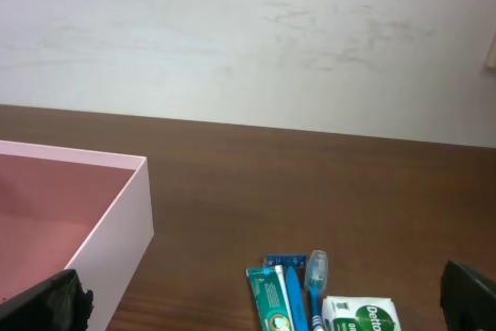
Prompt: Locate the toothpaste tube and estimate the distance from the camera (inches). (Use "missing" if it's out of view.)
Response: (272, 307), 10.7 inches

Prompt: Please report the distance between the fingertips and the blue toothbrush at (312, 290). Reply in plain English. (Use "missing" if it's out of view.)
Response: Roughly 8.6 inches.

